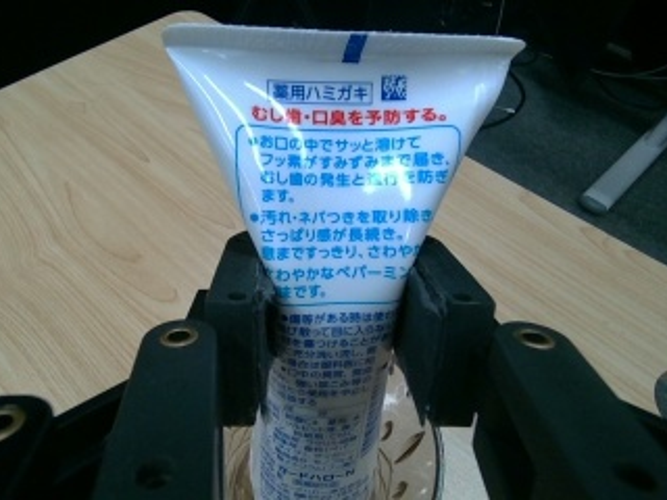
the toothpaste tube at (342, 176) or the surface at (474, 480) in front: the toothpaste tube at (342, 176)
the surface at (299, 436) range from camera: 9.3 cm
sensor-to-surface at (128, 246) distance: 29.0 cm
the surface at (344, 44) depth (from camera): 7.7 cm
distance the surface at (618, 134) to the toothpaste tube at (342, 176): 162.3 cm
d_depth(the surface at (169, 132), the surface at (334, 40)): 28.5 cm
measured depth of the surface at (618, 134): 142.7 cm
range the surface at (474, 480) to the surface at (128, 246): 24.2 cm
